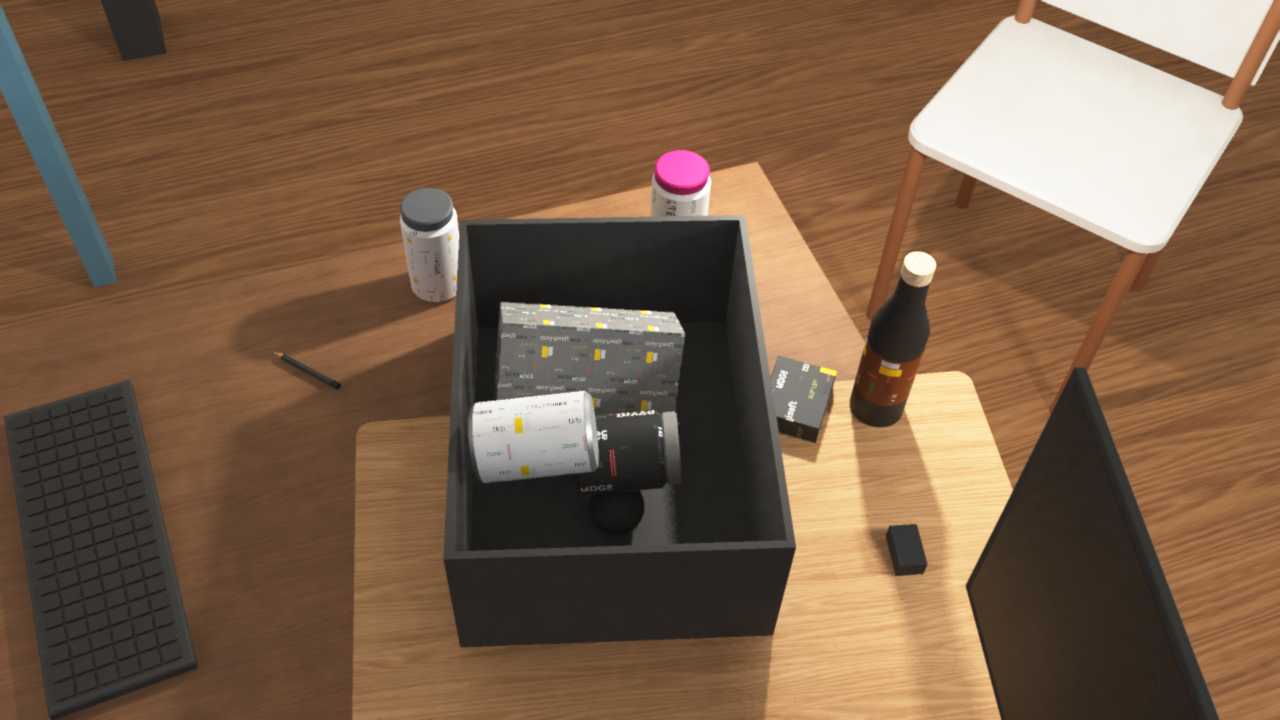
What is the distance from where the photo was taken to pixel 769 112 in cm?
272.2

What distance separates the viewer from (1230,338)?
2.355 m

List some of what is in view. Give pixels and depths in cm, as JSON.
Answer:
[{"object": "pencil", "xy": [309, 370], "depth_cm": 136.0}, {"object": "block", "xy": [906, 550], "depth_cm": 122.6}]

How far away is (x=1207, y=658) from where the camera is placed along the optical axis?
1.942 m

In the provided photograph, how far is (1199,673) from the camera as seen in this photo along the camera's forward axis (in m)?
0.715

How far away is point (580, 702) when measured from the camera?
44.88 inches

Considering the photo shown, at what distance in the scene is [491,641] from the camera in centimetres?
116.4

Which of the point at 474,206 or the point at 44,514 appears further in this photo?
the point at 474,206

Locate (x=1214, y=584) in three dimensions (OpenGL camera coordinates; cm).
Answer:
(94.4, -36.9, -202.4)

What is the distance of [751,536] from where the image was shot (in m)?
1.252

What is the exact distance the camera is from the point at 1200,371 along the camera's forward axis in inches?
90.65

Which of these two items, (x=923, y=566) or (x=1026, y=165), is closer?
(x=923, y=566)

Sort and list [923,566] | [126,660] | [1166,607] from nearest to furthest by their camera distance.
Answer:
[1166,607], [126,660], [923,566]

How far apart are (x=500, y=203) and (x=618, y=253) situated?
1238 mm

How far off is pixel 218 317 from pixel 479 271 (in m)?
0.322

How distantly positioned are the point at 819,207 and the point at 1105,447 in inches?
69.67

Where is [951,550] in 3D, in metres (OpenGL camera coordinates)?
(0.317, -0.194, -1.252)

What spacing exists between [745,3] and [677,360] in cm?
195.5
